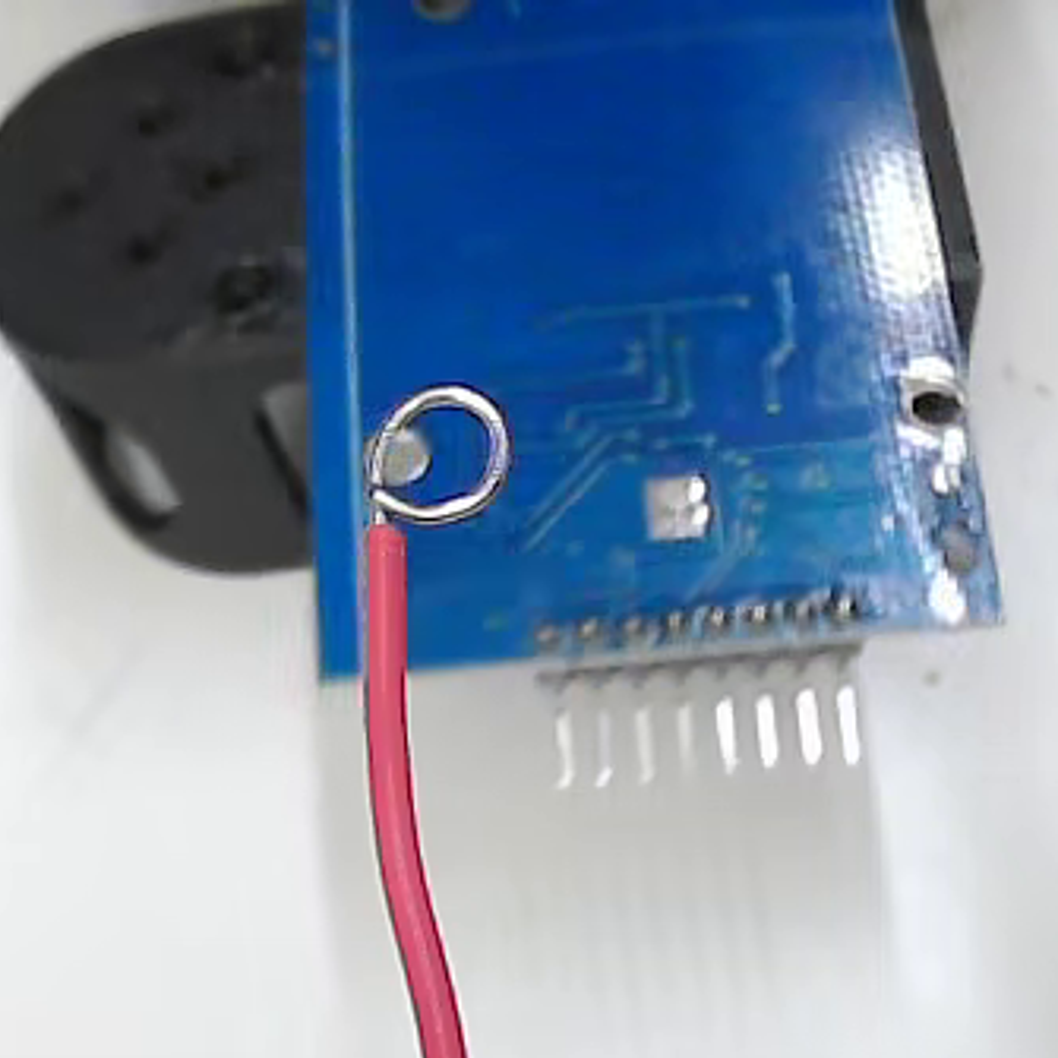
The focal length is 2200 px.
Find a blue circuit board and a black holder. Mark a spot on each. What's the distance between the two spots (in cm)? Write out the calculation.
Blue circuit board: at (639, 219), depth ≈ 29.1 cm
Black holder: at (134, 222), depth ≈ 30.3 cm
Difference in the image plane ≈ 7.4 cm
Depth difference = 30.3 - 29.1 = 1.2 cm
Distance = √(difference in the image plane² + depth difference²) = √(7.4² + 1.2²) = 7.5 cm
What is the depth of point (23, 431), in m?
0.380
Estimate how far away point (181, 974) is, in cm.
34.6
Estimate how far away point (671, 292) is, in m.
0.287
